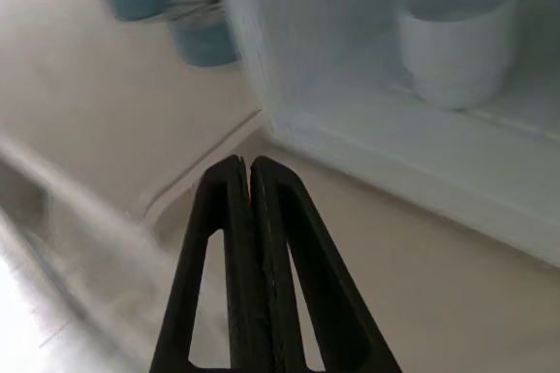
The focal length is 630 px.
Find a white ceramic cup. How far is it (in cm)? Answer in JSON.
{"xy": [458, 0], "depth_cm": 42.9}
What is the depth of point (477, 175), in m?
0.401
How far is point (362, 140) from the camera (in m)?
0.463
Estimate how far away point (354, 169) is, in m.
0.484
